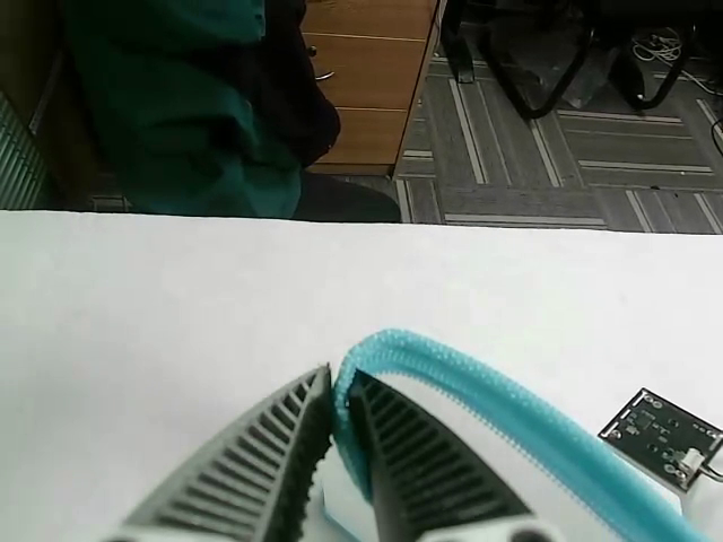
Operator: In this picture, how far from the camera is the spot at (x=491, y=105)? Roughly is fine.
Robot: Around 66 inches.
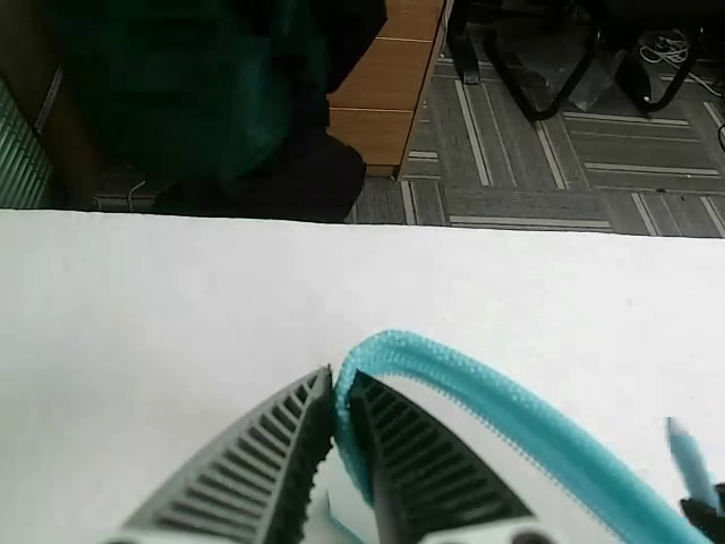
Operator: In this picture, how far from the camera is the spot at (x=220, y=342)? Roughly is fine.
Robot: Around 12 inches.
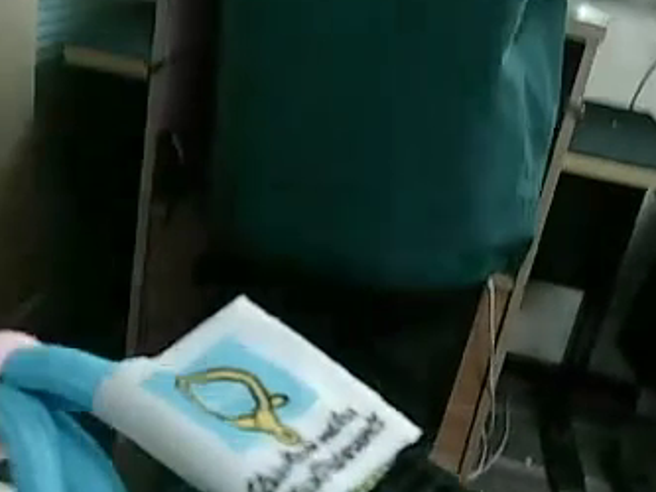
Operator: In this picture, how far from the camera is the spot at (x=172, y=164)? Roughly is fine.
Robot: Around 46 inches.
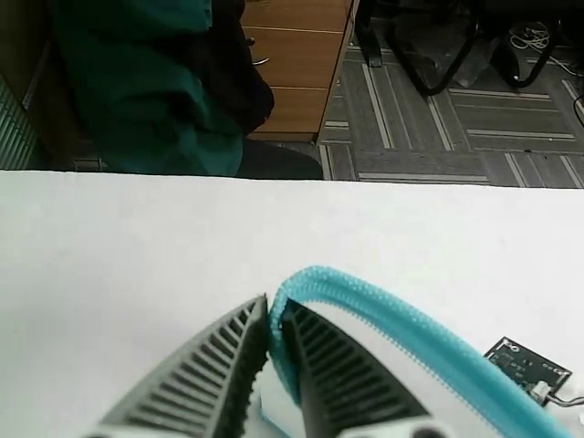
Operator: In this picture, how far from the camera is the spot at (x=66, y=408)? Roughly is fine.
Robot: Around 10 inches.
